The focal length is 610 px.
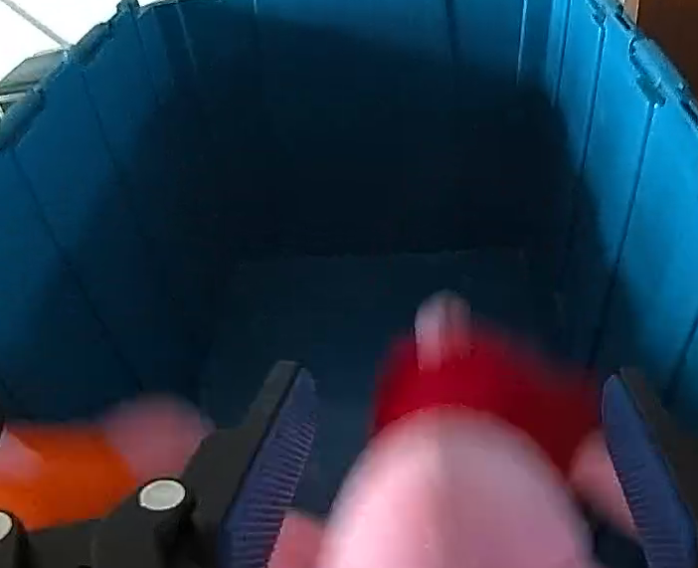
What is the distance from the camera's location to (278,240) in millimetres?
644

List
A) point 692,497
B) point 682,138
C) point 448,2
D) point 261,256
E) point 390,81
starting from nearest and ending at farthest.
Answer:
point 692,497 < point 682,138 < point 448,2 < point 390,81 < point 261,256

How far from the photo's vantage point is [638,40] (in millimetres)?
301

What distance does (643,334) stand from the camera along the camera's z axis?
29.7 cm

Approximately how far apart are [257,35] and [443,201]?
9.54 inches

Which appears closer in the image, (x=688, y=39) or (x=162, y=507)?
(x=162, y=507)

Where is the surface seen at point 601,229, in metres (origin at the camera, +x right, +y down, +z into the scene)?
(0.162, -0.034, 0.371)

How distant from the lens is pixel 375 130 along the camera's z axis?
0.55 m

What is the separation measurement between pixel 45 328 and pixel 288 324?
0.28 meters

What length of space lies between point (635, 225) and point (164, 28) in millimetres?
431

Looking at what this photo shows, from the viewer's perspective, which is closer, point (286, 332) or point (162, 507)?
point (162, 507)

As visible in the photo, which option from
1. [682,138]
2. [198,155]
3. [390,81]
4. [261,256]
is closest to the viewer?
[682,138]

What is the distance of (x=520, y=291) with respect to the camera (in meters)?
0.58

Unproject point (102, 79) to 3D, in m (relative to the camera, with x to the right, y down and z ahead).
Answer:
(-0.195, -0.150, 0.427)

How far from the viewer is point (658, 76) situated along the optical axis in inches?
10.70

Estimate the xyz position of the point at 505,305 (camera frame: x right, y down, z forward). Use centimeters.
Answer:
(14.8, 2.2, 56.8)

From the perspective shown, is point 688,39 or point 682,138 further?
point 688,39

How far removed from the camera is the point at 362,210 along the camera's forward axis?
0.61 meters

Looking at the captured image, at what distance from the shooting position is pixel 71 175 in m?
0.39

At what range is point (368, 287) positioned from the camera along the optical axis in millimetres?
612

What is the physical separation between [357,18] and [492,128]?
0.532 feet

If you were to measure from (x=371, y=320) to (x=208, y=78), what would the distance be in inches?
10.81

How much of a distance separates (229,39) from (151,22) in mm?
74
